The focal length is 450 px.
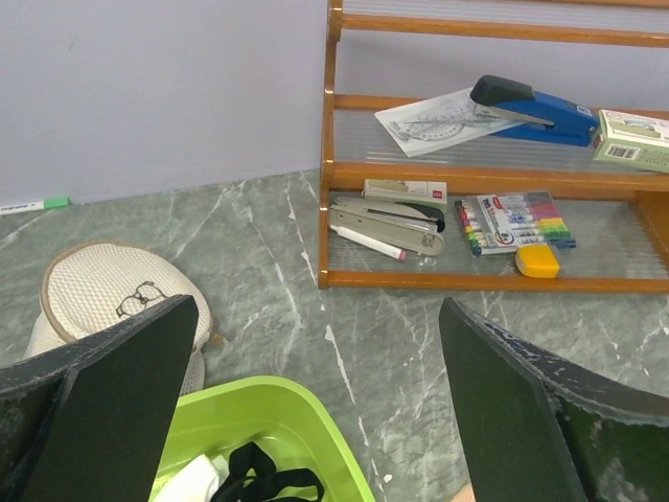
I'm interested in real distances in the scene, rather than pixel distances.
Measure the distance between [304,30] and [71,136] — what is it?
0.323 metres

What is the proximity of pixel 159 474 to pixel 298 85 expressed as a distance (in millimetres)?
481

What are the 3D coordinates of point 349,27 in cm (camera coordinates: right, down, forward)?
(1.3, -19.6, 39.6)

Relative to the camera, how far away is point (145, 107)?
0.569 meters

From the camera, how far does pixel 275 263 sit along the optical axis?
0.587 meters

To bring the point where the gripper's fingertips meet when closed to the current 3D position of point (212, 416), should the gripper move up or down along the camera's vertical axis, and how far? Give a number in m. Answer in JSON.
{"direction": "down", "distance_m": 0.131}

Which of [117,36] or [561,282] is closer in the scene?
[117,36]

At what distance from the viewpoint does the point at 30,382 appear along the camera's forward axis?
75 millimetres

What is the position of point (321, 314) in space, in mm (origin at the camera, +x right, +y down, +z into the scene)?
(-15, 76, 542)

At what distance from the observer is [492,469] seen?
0.099 metres

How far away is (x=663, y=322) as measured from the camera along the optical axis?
0.560 m

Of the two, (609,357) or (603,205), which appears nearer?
(609,357)

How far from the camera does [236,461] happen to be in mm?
384

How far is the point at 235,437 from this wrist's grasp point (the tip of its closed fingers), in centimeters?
33.9

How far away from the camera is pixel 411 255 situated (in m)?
0.596

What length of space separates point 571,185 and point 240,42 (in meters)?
0.414

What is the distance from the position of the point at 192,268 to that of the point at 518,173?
15.87 inches

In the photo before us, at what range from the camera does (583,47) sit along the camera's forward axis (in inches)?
26.44

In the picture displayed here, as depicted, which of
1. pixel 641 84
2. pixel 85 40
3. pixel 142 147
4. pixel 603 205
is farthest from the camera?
pixel 641 84

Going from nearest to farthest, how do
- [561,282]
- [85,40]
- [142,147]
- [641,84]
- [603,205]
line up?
[85,40], [561,282], [142,147], [603,205], [641,84]

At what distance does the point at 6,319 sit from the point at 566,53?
2.727ft

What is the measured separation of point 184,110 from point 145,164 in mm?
101

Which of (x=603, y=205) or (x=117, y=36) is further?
(x=603, y=205)

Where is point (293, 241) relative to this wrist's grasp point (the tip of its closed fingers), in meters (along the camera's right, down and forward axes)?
(-0.050, -0.032, 0.463)

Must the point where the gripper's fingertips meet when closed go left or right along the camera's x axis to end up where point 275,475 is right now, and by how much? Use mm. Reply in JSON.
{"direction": "left", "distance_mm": 45}

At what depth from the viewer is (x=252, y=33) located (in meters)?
0.540

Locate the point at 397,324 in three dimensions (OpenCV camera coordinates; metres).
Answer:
(0.075, 0.088, 0.538)
